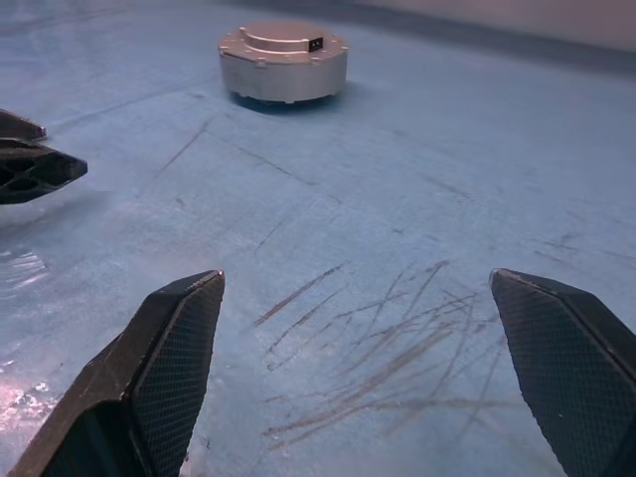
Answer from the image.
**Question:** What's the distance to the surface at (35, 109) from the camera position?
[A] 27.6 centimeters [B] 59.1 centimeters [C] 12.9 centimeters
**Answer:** A

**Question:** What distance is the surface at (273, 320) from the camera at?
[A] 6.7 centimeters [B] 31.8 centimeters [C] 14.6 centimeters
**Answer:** C

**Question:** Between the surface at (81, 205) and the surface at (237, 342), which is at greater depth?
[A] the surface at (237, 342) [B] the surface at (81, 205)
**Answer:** B

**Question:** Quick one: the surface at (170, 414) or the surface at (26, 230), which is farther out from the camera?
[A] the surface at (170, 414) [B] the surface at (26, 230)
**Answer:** B

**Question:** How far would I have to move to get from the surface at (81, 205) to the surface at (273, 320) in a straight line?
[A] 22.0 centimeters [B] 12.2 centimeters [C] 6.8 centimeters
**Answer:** B

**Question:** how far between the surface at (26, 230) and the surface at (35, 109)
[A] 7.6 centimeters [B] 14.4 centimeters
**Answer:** B

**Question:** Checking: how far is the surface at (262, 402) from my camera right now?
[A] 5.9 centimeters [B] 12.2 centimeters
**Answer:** B

